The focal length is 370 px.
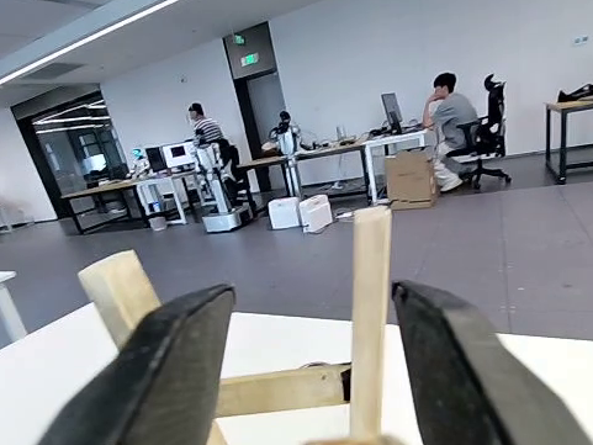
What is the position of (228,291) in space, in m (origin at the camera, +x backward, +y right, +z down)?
(-0.097, -0.017, 0.018)

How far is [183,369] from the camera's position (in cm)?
7.1

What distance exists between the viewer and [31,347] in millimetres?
668

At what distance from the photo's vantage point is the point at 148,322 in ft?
0.247

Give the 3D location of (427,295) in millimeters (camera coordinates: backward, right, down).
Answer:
(-81, 29, 16)

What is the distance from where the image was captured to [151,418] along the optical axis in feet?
0.197

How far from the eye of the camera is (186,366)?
0.072 meters

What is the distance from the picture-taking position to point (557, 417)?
5.5 centimetres

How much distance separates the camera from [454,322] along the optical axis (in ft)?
0.225

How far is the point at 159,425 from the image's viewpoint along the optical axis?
0.203 feet

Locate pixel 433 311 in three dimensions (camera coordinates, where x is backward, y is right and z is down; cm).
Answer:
(-7.3, 2.8, 1.8)

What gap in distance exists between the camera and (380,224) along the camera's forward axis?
0.124m
